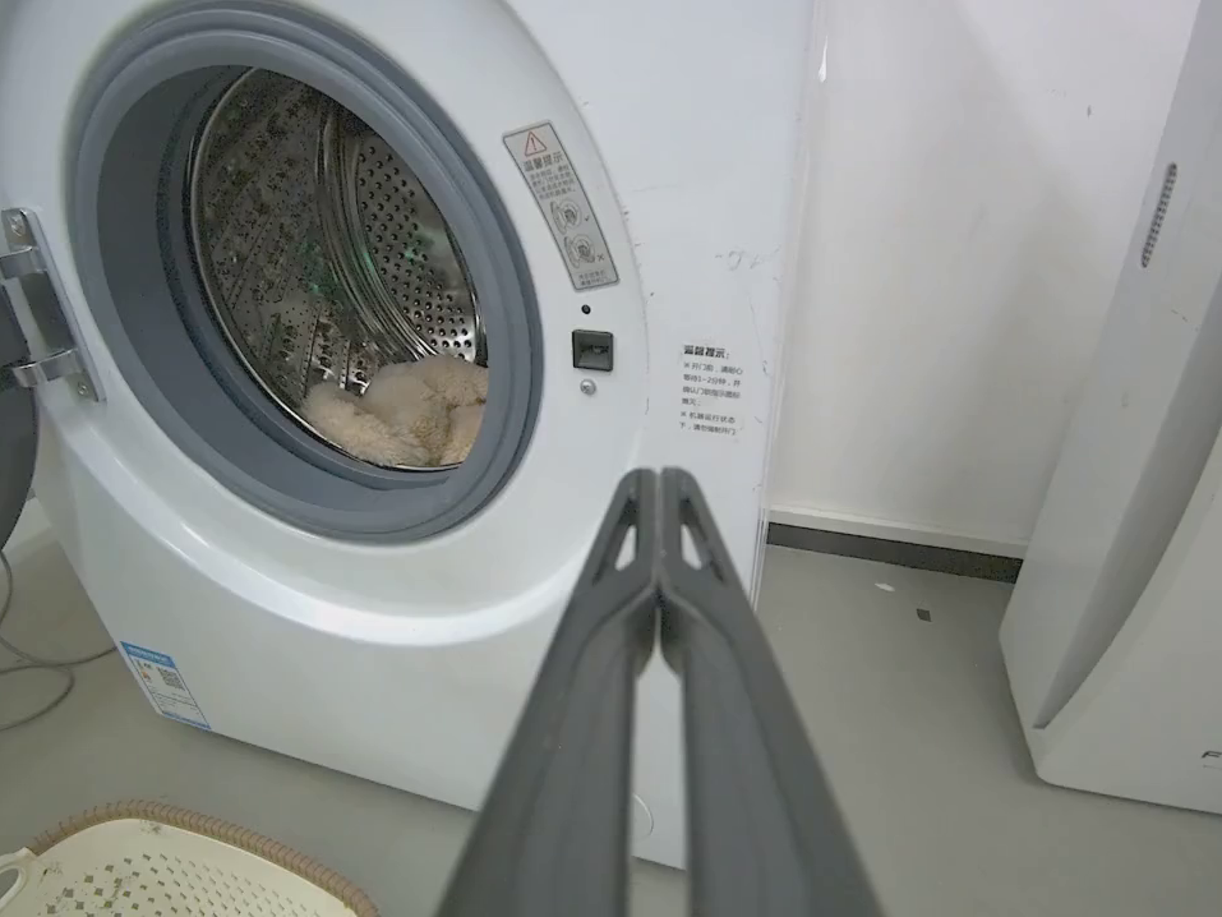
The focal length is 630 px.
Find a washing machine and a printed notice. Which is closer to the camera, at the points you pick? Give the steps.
Washing machine: at (204, 203), depth ≈ 48.2 cm
Printed notice: at (715, 378), depth ≈ 31.5 cm
Depths: 31.5 < 48.2
Closer: printed notice
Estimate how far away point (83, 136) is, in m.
0.370
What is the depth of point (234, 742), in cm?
66.8
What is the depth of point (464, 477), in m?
0.408
